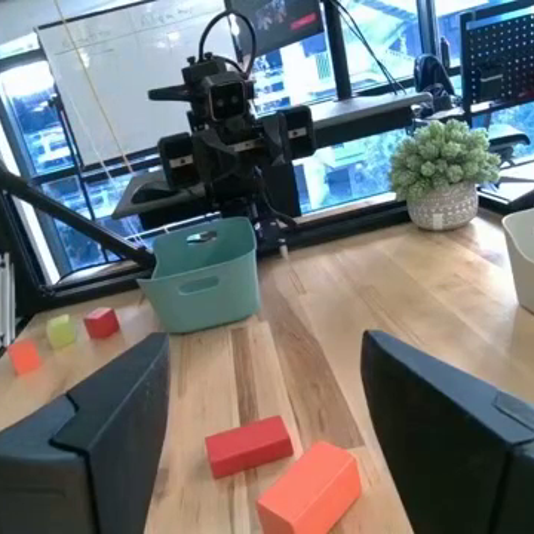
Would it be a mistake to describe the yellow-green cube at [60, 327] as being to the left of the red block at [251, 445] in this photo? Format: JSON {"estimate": "no"}
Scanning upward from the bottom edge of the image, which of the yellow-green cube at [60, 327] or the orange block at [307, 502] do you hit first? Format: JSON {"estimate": "the orange block"}
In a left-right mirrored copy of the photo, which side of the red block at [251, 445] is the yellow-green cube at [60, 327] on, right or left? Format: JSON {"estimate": "right"}
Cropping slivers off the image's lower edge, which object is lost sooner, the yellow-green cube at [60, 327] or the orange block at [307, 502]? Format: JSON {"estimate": "the orange block"}
